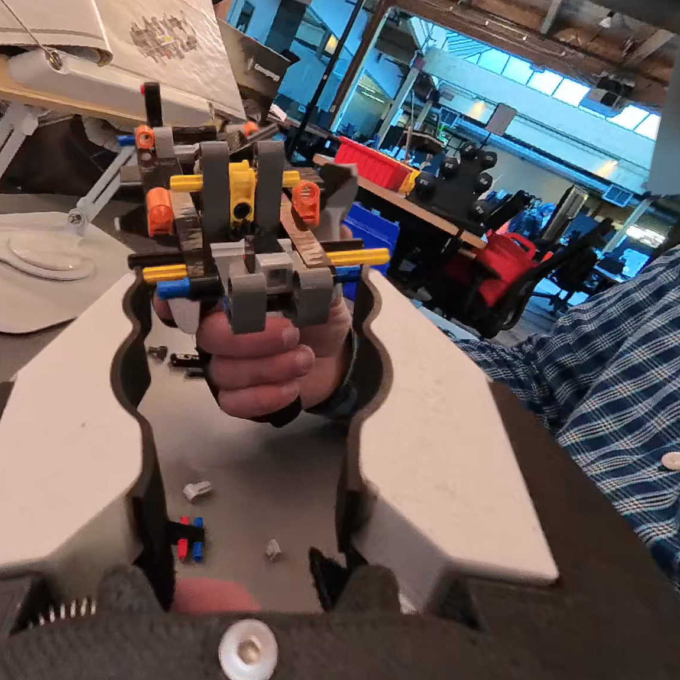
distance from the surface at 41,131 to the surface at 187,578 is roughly 49.6cm
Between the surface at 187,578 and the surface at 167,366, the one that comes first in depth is the surface at 187,578.
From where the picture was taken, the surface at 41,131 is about 46.8cm away.
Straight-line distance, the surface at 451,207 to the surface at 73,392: 207.9cm.
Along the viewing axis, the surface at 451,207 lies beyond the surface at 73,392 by 194.9cm.
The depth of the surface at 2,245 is 36.6cm.
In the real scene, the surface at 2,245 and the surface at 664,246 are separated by 82.4cm, point to point.
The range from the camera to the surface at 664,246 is 75.0cm.
